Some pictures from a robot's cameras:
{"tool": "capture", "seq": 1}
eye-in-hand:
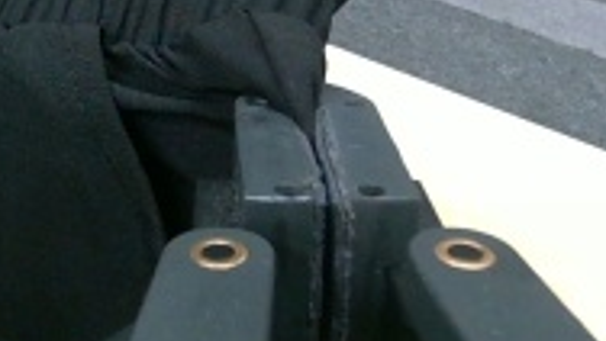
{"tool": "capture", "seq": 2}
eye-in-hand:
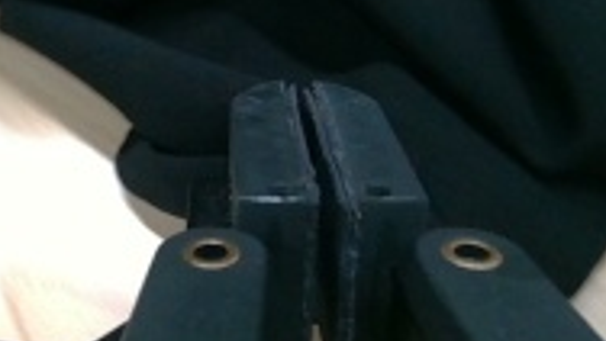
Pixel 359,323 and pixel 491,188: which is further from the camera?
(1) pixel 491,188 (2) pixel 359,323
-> 1
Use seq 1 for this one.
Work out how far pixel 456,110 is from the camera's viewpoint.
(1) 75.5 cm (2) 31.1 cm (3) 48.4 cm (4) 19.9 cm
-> 3
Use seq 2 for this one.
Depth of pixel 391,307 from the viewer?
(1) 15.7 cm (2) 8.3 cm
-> 2
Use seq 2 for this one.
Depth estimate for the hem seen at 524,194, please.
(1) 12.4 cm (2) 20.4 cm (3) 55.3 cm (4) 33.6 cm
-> 1
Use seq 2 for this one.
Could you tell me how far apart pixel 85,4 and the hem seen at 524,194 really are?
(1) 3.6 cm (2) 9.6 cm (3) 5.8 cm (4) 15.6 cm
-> 2
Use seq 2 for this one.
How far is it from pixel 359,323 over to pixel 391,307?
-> 0.4 cm
